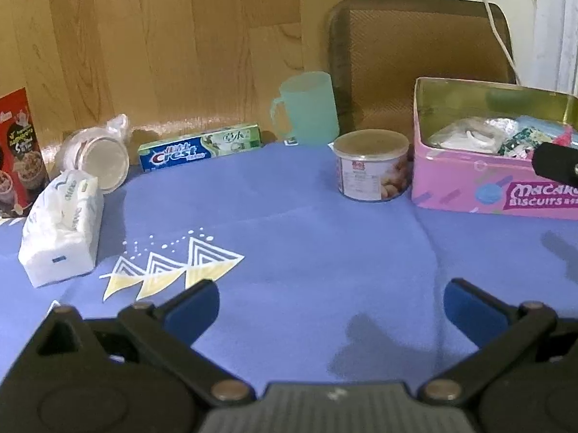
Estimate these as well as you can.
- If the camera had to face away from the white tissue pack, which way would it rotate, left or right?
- right
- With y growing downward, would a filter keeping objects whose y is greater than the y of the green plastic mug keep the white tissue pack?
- yes
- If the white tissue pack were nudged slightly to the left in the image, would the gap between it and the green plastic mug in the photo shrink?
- no
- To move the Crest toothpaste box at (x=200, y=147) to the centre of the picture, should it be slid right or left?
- right
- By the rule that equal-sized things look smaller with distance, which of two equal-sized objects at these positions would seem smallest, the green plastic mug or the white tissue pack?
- the green plastic mug
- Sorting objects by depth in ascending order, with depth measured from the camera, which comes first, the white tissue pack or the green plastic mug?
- the white tissue pack
